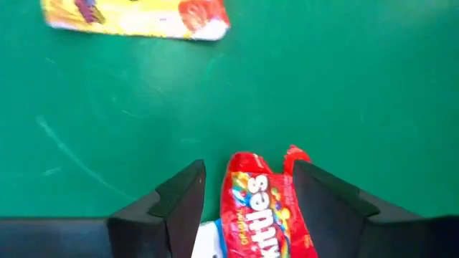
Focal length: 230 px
Question: What would it take, sideways and vertically, for the arm to point at the yellow packet located at (182, 18)?
(A) right 4 cm / down 7 cm
(B) right 4 cm / up 7 cm
(C) left 4 cm / down 7 cm
(D) left 4 cm / up 7 cm
Answer: D

Question: What would it take, sideways and vertically, for the arm to point at the red candy packet located at (265, 230)?
(A) right 1 cm / up 4 cm
(B) right 1 cm / down 4 cm
Answer: B

Question: What is the projected distance from the fingertips to the yellow packet located at (182, 18) along the approach direction?
(A) 6 cm
(B) 4 cm
Answer: B

